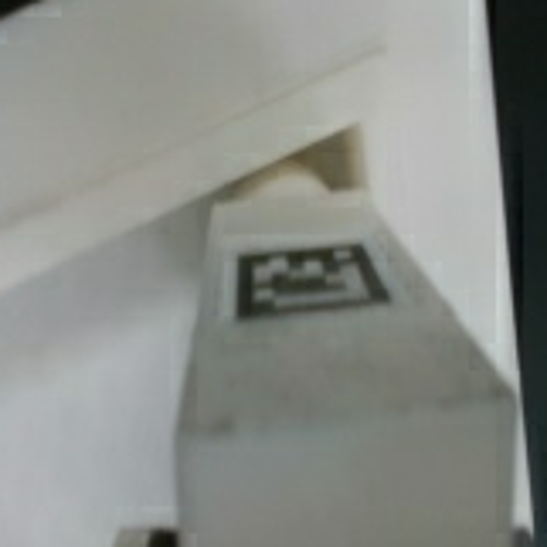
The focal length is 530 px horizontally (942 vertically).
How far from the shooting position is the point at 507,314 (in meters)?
0.115

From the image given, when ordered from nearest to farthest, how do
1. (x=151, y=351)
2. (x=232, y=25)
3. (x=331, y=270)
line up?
(x=331, y=270) → (x=232, y=25) → (x=151, y=351)

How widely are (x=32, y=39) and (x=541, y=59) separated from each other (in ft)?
0.392

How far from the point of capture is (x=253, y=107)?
10.6 cm

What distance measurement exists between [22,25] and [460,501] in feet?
0.296

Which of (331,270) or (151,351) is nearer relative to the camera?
(331,270)

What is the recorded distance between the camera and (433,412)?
5.1cm

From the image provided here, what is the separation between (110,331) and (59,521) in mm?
33

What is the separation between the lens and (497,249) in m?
0.113

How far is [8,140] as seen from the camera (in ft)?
0.342

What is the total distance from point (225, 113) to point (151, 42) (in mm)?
16

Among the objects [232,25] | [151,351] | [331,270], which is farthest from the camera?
[151,351]

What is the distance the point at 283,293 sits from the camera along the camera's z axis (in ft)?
0.228

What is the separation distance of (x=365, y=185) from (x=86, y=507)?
88 mm

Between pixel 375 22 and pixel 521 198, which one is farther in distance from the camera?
pixel 521 198

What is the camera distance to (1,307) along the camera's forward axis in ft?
0.439

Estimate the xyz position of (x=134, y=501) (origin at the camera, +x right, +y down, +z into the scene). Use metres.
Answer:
(-0.037, 0.034, 0.143)

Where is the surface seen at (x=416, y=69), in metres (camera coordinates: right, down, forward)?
(0.029, -0.023, 0.107)

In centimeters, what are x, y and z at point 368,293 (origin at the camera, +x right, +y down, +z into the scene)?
(1.2, 0.1, 6.8)

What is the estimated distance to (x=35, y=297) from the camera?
13.4 cm

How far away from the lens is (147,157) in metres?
0.106
